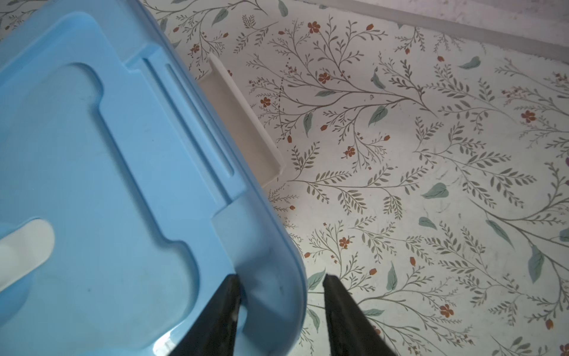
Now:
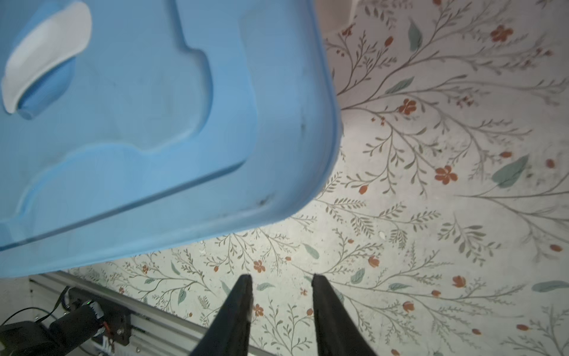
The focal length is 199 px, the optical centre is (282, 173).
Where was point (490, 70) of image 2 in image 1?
[434, 335]
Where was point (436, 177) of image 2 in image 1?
out of view
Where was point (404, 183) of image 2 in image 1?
out of view
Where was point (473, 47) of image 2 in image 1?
[428, 312]
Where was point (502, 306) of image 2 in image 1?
out of view
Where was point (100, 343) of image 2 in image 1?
out of view
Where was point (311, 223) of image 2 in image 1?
out of view
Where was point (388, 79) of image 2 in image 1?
[365, 303]
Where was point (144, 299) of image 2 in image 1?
out of view
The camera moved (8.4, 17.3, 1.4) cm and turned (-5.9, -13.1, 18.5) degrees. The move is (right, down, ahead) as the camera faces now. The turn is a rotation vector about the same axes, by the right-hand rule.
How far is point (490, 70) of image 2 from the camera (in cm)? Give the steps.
In image 1: (434, 335)
Lens distortion: small, but non-square pixels can throw off triangulation
Depth by eye: about 18.4 cm
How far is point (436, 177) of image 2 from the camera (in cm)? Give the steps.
In image 1: out of view, so can't triangulate
Depth by eye: about 20.6 cm
